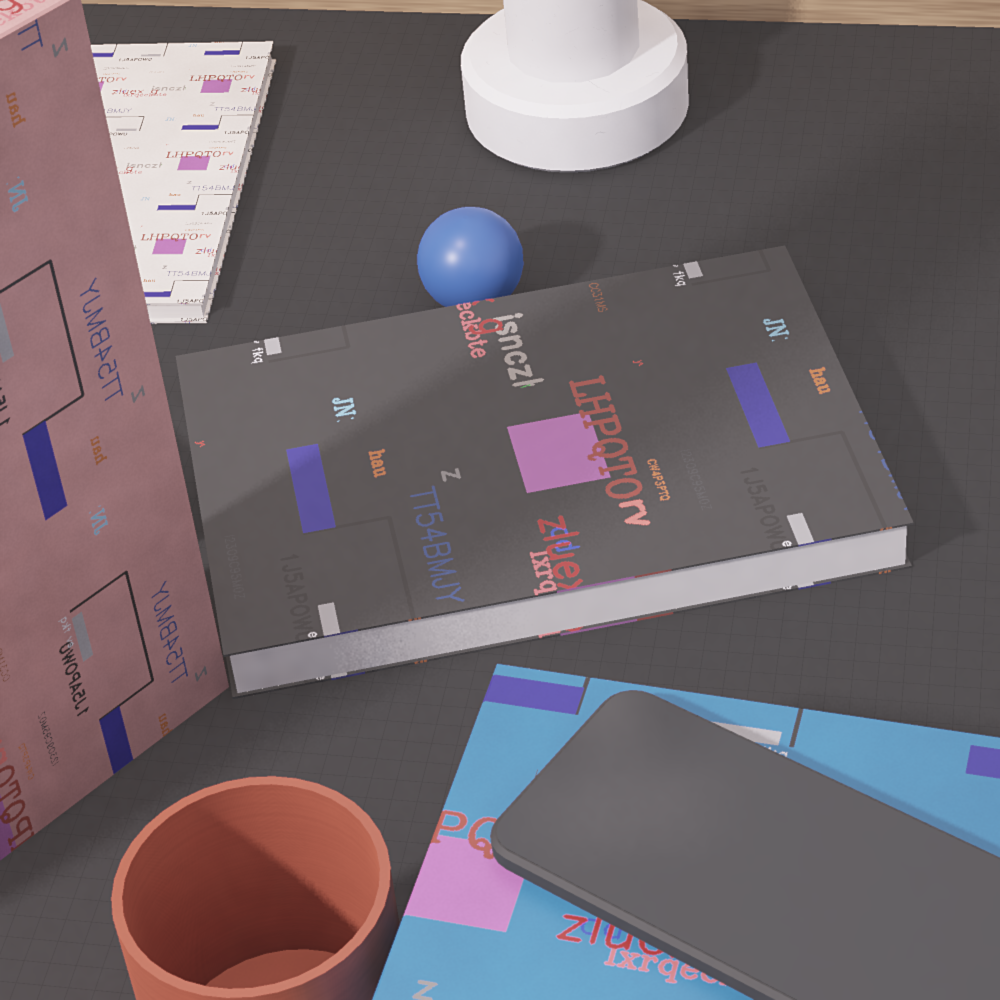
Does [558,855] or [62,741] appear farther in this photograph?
[62,741]

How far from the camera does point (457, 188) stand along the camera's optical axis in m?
1.118

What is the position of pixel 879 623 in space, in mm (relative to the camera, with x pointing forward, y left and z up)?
(908, -133, -43)

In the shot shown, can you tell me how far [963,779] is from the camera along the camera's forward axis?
2.424ft

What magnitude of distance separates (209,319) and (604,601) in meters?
0.245

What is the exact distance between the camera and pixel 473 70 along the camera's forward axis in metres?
1.122

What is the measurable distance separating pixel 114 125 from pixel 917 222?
14.11 inches

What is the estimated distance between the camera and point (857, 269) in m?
1.056

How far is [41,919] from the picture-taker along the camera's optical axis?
2.755 ft

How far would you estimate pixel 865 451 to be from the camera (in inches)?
37.06

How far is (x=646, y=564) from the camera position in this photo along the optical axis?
0.907m

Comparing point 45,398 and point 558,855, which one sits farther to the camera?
point 45,398

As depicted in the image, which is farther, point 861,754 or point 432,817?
point 432,817

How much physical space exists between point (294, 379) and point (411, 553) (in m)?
0.111

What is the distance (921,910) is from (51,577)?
0.294 metres

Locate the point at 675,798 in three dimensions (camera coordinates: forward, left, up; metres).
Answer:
(0.731, -0.050, -0.084)

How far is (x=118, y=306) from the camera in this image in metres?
0.784
